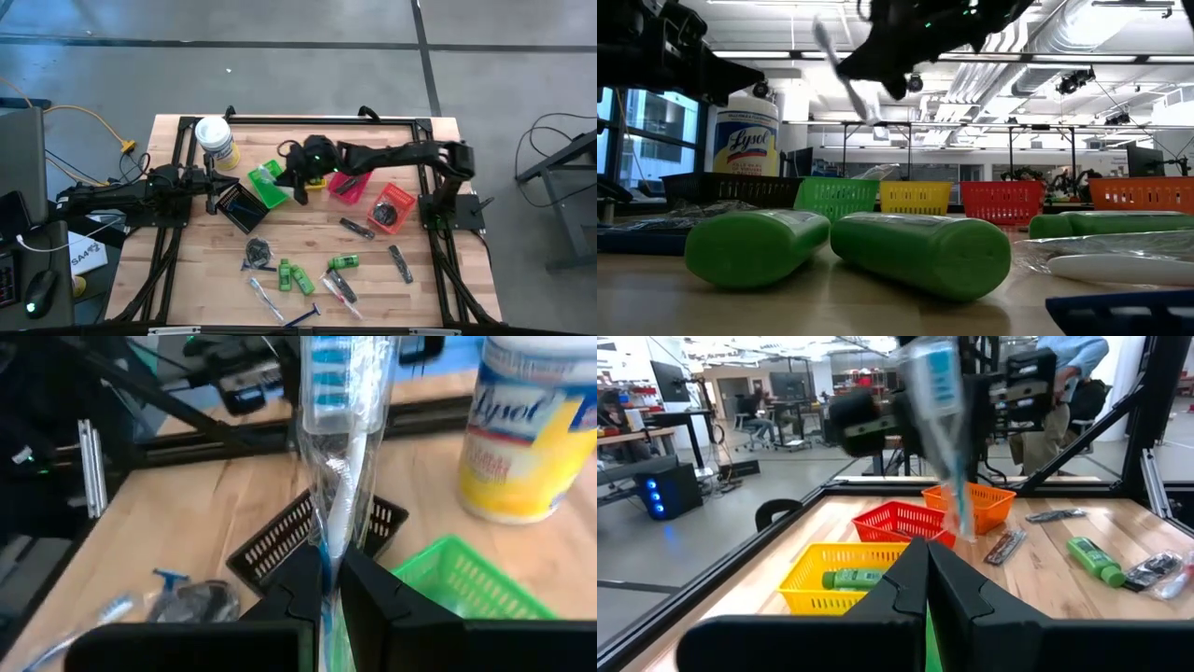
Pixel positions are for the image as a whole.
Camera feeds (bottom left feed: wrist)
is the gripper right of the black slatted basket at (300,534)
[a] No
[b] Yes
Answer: b
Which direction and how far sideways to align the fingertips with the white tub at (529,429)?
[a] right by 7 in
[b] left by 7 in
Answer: a
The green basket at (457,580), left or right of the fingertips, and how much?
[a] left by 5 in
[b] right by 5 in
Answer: b
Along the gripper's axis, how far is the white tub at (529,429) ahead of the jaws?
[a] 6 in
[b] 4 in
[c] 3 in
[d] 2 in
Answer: a
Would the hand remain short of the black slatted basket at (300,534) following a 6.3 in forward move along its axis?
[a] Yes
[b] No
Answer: a
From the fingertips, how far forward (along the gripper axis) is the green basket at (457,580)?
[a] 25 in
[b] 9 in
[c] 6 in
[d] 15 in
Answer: c
